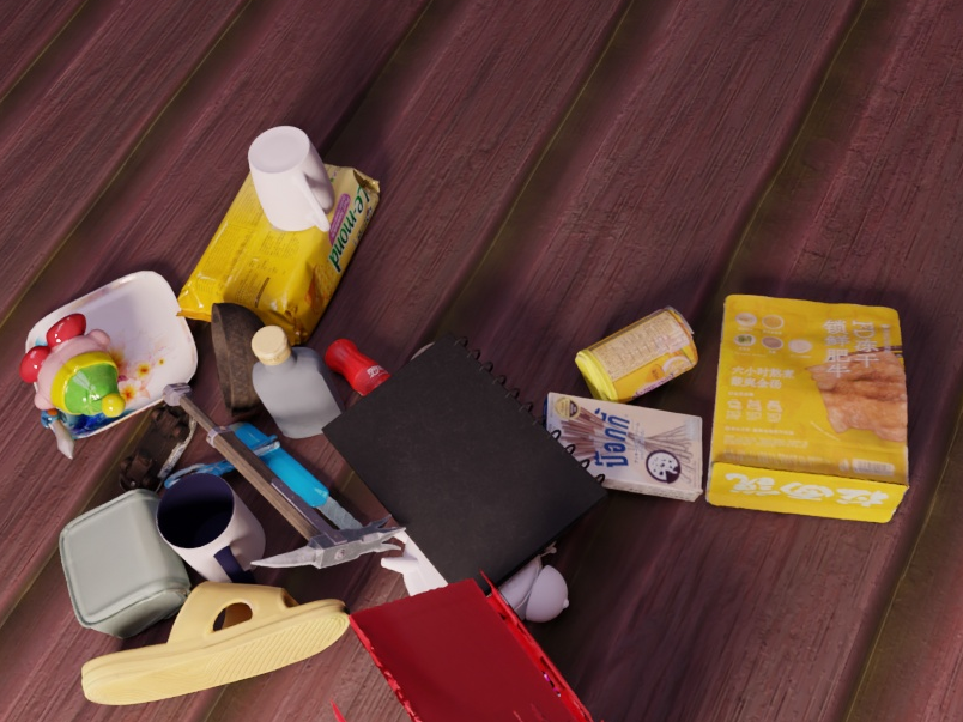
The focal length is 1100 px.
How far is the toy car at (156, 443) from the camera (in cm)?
117.0
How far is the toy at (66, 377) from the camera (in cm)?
118.5
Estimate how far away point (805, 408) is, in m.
0.985
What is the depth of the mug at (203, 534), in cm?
106.6
